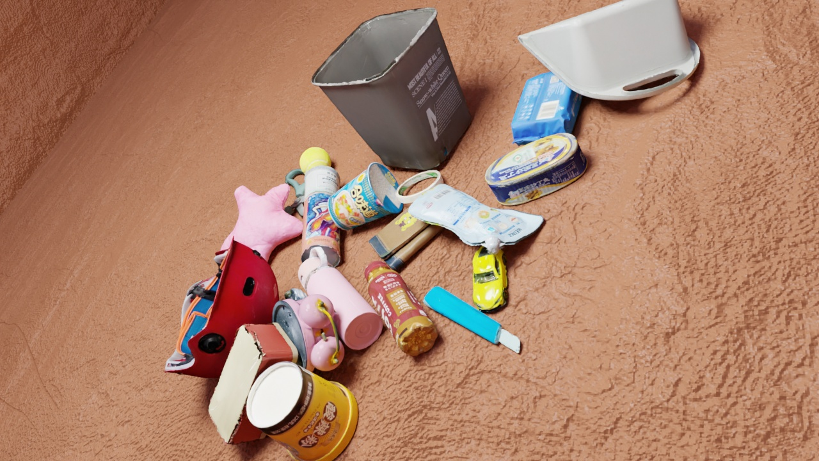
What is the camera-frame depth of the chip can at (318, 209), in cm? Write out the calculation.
Opposite edges: (329, 166), (329, 264)
Real span across the view ≈ 18.3 cm
Apparent span = 264 - 166 = 98 px
Focal length ≈ 590 px
Distance from the camera = focal length · real span / apparent span = 590 · 18.3 / 98 = 110.2 cm
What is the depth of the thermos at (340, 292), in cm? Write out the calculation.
Opposite edges: (305, 259), (373, 343)
Real span across the view ≈ 17.0 cm
Apparent span = √((373 - 305)² + (343 - 259)²) = 108 px
Distance from the camera = focal length · real span / apparent span = 590 · 17.0 / 108 = 92.9 cm
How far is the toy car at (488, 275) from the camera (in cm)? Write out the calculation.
Opposite edges: (484, 247), (484, 312)
Real span across the view ≈ 9.1 cm
Apparent span = 312 - 247 = 65 px
Distance from the camera = focal length · real span / apparent span = 590 · 9.1 / 65 = 82.6 cm
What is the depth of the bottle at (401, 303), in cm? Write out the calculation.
Opposite edges: (371, 262), (426, 352)
Real span across the view ≈ 15.6 cm
Apparent span = √((426 - 371)² + (352 - 262)²) = 105 px
Distance from the camera = focal length · real span / apparent span = 590 · 15.6 / 105 = 87.7 cm
